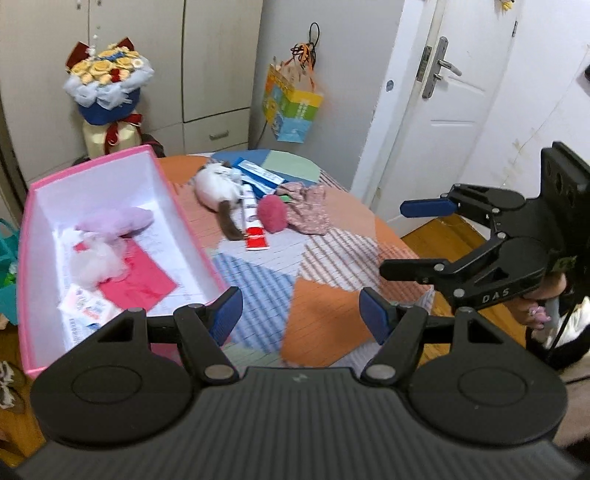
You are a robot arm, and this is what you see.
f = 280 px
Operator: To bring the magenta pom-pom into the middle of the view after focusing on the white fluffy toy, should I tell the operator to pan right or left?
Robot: right
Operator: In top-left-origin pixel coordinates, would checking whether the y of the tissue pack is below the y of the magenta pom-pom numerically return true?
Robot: no
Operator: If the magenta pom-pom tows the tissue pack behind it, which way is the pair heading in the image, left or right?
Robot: right
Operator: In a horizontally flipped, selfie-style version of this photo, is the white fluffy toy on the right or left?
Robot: right
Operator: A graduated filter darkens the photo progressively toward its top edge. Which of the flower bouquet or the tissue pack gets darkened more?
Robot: the flower bouquet
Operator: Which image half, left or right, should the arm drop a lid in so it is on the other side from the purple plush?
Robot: right
